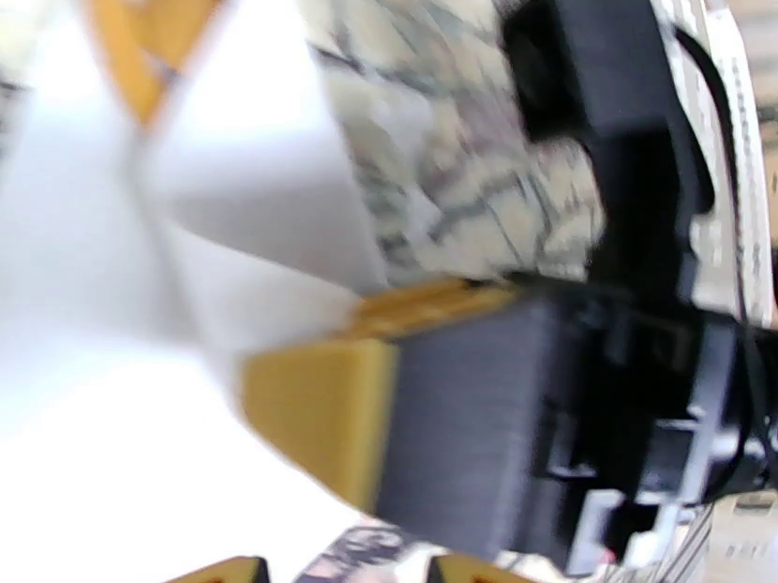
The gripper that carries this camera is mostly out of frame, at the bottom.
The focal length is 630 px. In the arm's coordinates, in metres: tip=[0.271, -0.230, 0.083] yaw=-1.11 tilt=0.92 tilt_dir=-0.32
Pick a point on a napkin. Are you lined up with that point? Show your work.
Napkin: at (86, 231)
Going straight down, the gripper lands at: (115, 478)
Gap right in the picture ≈ -0.009 m
Gap up in the picture ≈ 0.063 m
Picture right, in the arm's axes = (cos(yaw), sin(yaw)) = (cos(-1.11), sin(-1.11)) = (0.445, -0.896)
Picture up, in the arm's axes = (-sin(yaw), cos(yaw)) = (0.896, 0.445)
Move = gap right × picture right + gap up × picture up = -0.009 × (0.445, -0.896) + 0.063 × (0.896, 0.445) = (0.052, 0.036) m
Goal = tip + move = (0.271, -0.230) + (0.052, 0.036) = (0.323, -0.194) m
Length of the move = √(0.052² + 0.036²) = 0.063 m
Lined up (within 0.02 m)? 0.063 ≥ 0.02, so no
